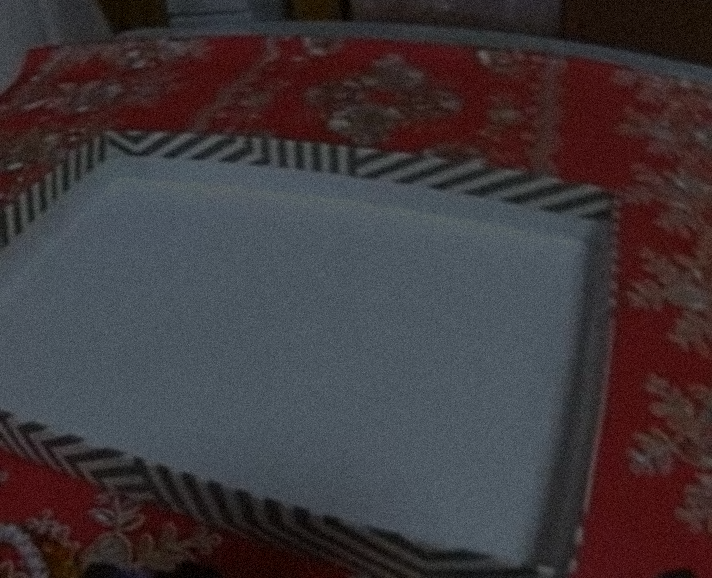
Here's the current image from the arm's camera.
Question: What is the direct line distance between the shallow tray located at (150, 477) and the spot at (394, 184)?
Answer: 0.227 m

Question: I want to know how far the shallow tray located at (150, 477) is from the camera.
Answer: 0.224 m

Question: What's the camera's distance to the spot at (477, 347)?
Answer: 0.304 m

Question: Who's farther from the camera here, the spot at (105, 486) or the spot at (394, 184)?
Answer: the spot at (394, 184)

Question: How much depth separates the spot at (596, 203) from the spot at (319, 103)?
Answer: 0.187 m

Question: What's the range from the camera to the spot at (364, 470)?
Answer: 0.256 m

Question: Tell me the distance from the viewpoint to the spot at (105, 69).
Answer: 0.667 m

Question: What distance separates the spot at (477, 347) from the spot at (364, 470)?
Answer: 0.083 m

